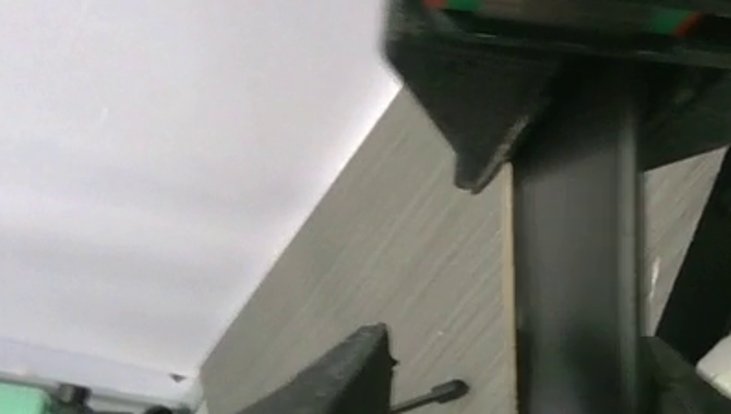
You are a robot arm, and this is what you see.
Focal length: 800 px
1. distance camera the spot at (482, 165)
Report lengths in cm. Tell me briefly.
The spot at (482, 165) appears at a camera distance of 14.2 centimetres.
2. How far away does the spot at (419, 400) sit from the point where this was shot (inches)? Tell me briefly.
The camera is separated from the spot at (419, 400) by 20.6 inches.
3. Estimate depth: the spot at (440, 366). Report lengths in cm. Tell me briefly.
The spot at (440, 366) lies at roughly 54.4 centimetres from the camera.
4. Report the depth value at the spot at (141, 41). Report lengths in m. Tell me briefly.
Seen from the camera, the spot at (141, 41) lies at a depth of 0.645 metres.
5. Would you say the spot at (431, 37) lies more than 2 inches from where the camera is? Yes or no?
yes
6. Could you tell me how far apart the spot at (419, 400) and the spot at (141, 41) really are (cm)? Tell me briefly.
Straight-line distance, the spot at (419, 400) to the spot at (141, 41): 34.2 centimetres.
